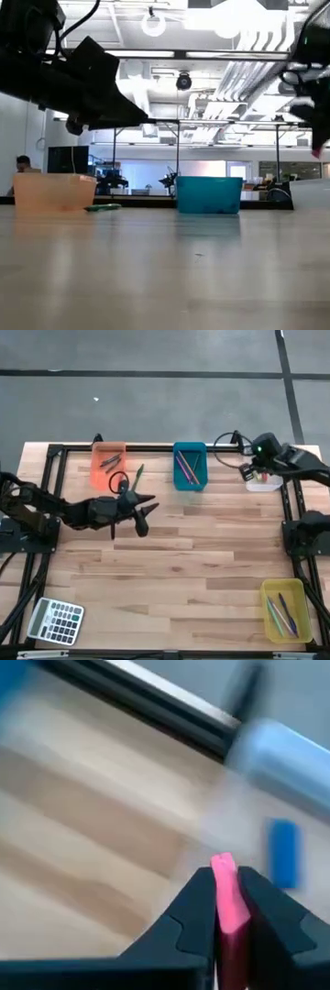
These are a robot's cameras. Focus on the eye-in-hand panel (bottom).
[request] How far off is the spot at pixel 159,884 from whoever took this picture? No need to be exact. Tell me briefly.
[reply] Close to 24 centimeters.
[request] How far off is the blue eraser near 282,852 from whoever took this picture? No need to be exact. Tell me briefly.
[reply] Close to 25 centimeters.
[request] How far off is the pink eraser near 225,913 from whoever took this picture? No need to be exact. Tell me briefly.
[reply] Close to 8 centimeters.
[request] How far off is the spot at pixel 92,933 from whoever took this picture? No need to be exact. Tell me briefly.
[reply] Close to 23 centimeters.
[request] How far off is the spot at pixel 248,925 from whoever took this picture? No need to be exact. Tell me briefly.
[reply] Close to 8 centimeters.
